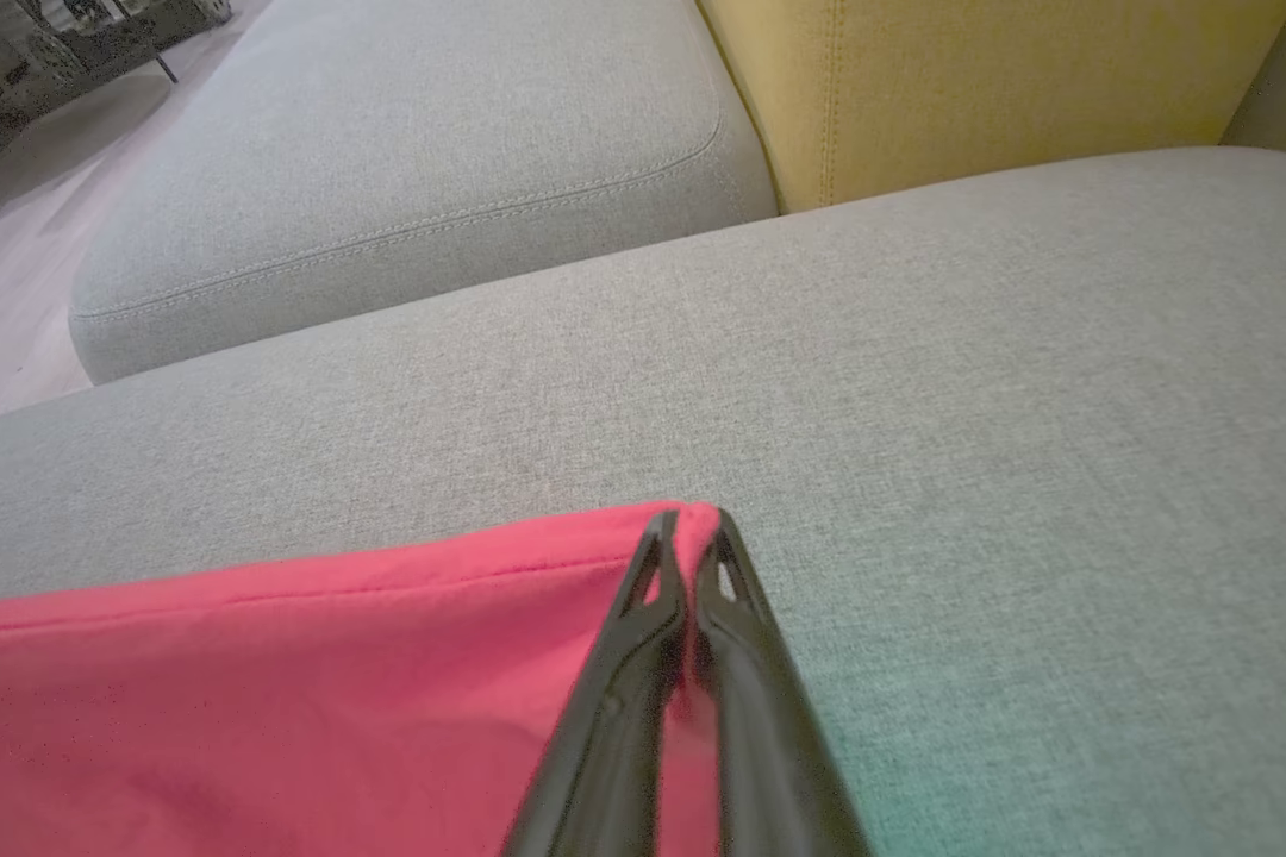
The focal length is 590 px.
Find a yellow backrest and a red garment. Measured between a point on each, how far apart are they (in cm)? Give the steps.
Yellow backrest: at (910, 93), depth ≈ 35.0 cm
Red garment: at (295, 706), depth ≈ 13.8 cm
Gap in the image plane ≈ 36.8 cm
Depth gap = 35.0 - 13.8 = 21.2 cm
Distance = √(gap in the image plane² + depth gap²) = √(36.8² + 21.2²) = 42.5 cm
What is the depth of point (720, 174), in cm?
41.3
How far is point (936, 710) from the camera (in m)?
0.139
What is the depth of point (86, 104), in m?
1.894
